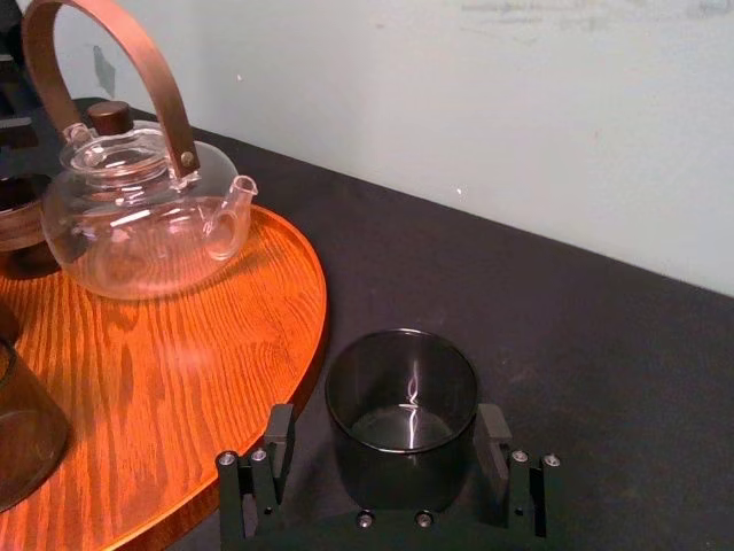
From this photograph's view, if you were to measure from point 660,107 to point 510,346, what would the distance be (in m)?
0.185

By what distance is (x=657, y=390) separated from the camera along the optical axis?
25.9 centimetres

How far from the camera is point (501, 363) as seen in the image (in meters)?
0.280

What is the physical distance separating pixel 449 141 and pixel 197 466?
32.2 centimetres

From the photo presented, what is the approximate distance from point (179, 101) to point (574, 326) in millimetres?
291

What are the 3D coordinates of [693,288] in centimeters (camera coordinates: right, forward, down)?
(23.4, 32.4, 0.4)

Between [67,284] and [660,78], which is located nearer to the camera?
[660,78]

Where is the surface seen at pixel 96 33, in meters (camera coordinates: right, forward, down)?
(-0.421, 0.690, -0.384)

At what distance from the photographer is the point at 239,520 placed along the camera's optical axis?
13.5cm

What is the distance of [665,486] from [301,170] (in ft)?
1.410

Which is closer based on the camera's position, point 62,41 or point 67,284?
point 67,284

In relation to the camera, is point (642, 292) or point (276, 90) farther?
point (276, 90)

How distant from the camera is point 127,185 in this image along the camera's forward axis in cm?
29.3

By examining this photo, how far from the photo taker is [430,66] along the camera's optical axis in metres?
0.376

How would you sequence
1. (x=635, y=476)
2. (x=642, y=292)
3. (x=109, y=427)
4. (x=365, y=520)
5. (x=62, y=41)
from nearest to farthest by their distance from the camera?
(x=365, y=520) → (x=635, y=476) → (x=109, y=427) → (x=642, y=292) → (x=62, y=41)

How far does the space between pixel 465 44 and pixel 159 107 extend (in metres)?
0.231

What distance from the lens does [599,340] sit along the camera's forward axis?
0.291 meters

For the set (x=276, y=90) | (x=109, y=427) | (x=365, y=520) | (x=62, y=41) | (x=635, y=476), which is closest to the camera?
(x=365, y=520)

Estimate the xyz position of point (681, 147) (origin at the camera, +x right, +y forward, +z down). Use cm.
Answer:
(20.8, 29.8, -9.0)

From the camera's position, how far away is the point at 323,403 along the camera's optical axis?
264 millimetres

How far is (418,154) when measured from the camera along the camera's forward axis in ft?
1.410

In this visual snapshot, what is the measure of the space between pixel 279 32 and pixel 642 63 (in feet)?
1.105

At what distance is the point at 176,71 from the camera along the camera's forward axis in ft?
1.973
